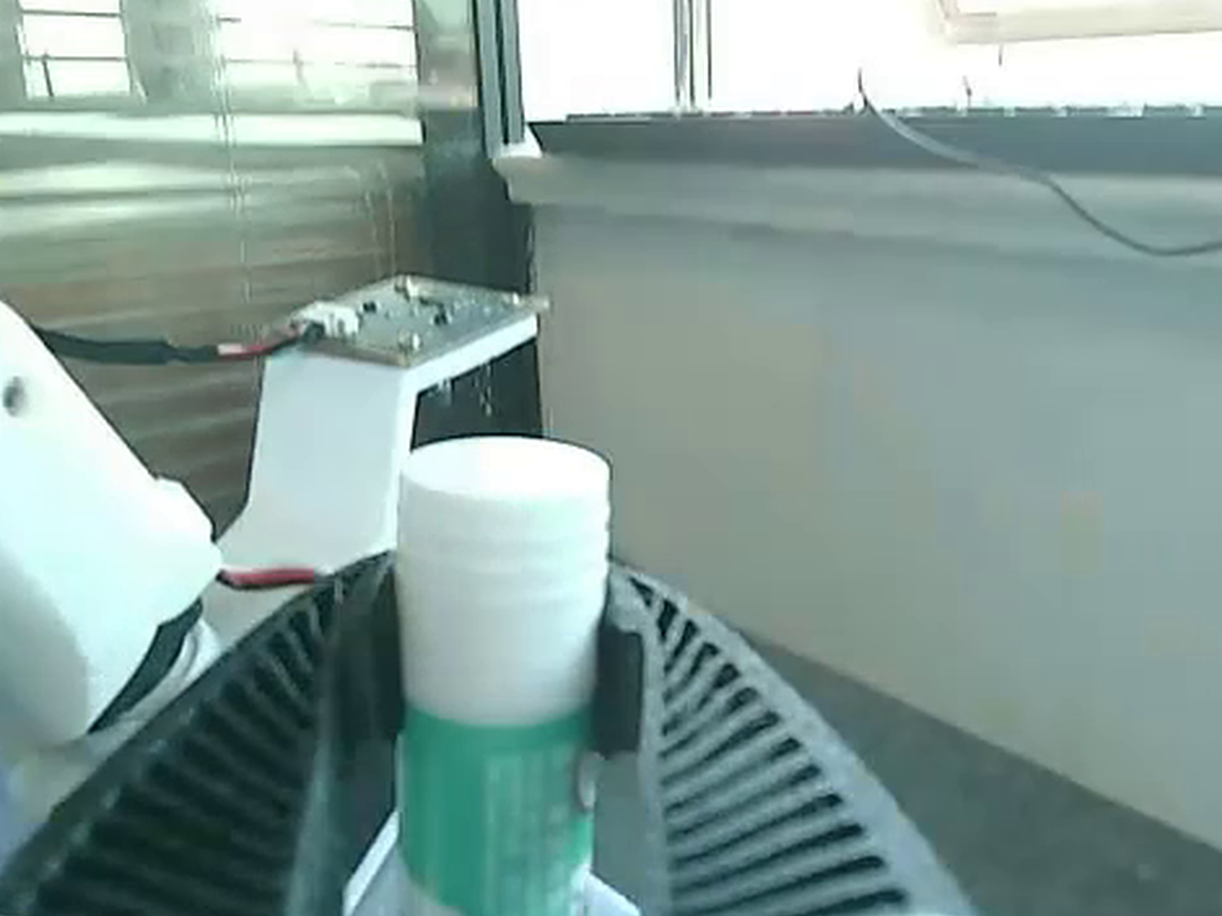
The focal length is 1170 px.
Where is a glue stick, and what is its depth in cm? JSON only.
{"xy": [502, 561], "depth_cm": 11.2}
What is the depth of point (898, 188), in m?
0.504
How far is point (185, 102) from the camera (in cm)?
67.5
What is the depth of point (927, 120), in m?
0.480
